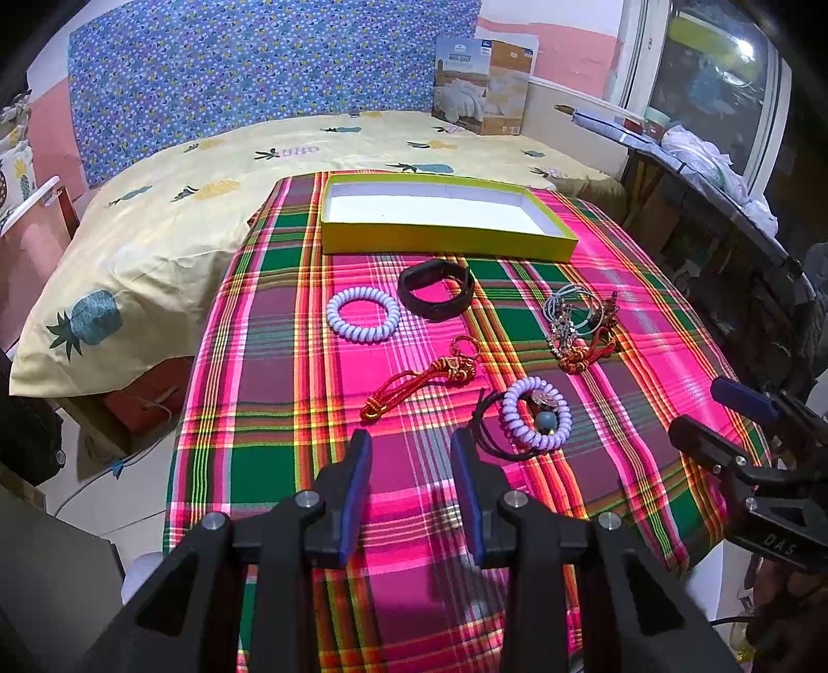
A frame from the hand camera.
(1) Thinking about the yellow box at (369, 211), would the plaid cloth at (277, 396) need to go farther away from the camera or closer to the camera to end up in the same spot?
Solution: farther
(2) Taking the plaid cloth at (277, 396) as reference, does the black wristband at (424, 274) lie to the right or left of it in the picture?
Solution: right
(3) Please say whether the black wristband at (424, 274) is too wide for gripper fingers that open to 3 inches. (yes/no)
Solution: No.
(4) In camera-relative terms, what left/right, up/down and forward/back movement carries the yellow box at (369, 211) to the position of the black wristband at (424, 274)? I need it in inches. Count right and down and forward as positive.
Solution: [2, 4, -3]
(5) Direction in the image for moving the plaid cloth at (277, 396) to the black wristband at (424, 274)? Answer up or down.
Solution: up
